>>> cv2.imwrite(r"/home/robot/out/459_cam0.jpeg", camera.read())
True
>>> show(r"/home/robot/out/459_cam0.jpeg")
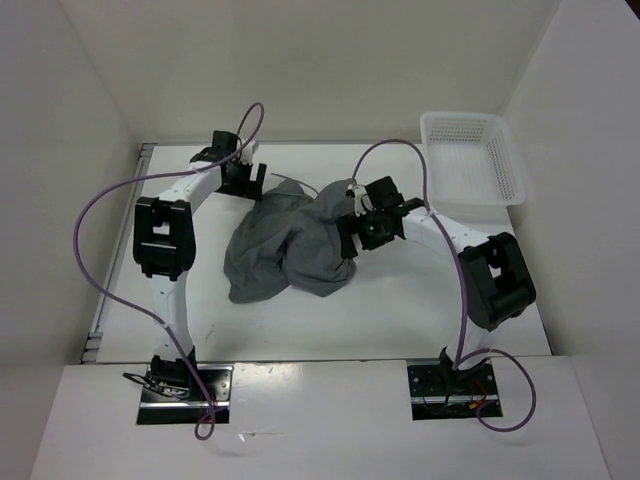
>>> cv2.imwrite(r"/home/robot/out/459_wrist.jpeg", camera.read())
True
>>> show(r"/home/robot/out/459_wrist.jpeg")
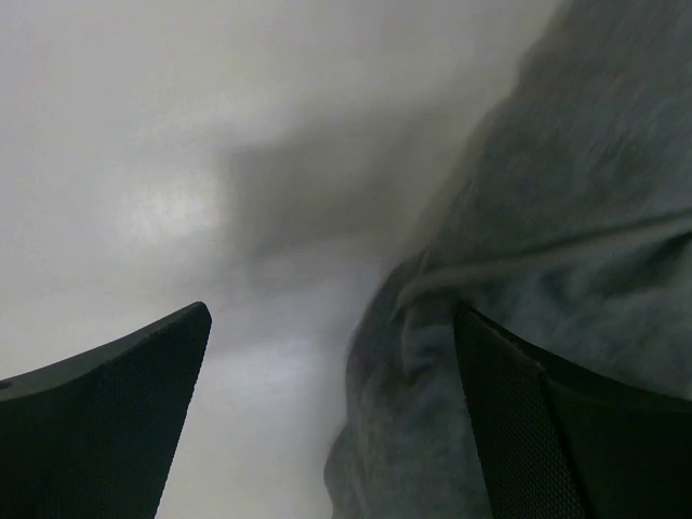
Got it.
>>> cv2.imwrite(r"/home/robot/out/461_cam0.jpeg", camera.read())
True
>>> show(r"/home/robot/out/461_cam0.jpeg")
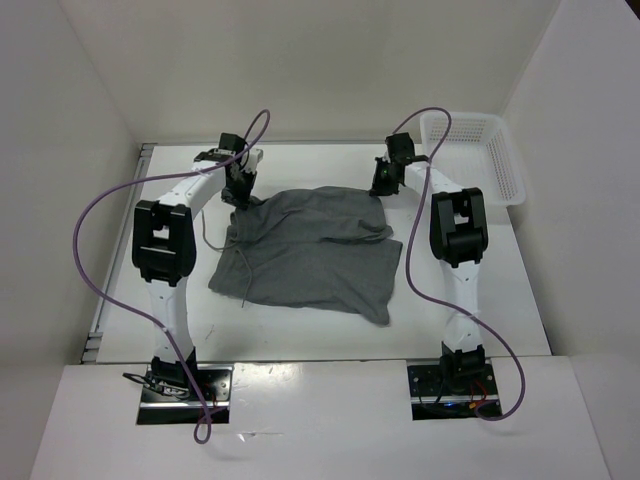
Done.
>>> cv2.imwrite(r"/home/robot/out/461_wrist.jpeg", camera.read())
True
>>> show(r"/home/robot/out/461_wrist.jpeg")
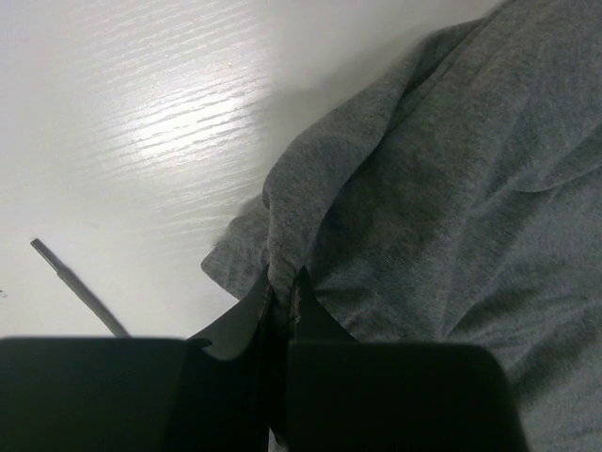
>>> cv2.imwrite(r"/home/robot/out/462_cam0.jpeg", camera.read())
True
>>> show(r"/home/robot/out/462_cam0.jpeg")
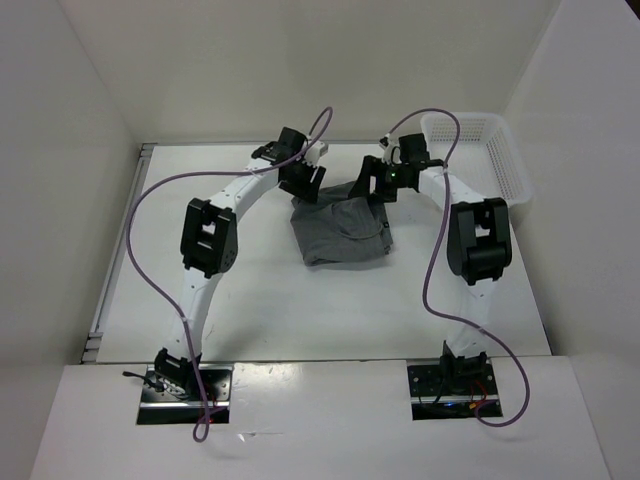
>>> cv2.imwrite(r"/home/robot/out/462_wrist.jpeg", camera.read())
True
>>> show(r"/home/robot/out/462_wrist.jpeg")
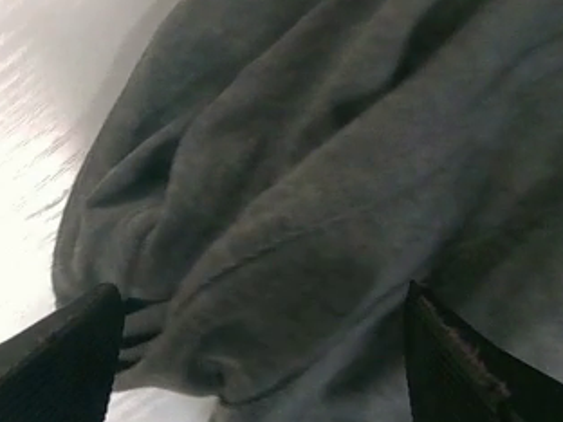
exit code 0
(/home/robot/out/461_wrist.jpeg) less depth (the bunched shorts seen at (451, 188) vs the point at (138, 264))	the bunched shorts seen at (451, 188)
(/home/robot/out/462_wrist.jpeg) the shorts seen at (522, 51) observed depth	6.4 inches
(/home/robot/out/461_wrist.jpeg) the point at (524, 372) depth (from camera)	8.1 inches
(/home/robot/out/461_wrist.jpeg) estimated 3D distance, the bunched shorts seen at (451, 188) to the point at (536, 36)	2.6 inches
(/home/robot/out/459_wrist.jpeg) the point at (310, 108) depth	6.4 inches
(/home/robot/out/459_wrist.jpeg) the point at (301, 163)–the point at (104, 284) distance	3.9 inches
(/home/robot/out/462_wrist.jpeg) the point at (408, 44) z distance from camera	6.2 inches
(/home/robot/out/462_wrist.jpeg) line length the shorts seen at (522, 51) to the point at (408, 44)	1.1 inches
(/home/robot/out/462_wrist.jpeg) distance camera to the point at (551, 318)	6.4 inches
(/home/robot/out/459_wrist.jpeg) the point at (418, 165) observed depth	6.7 inches
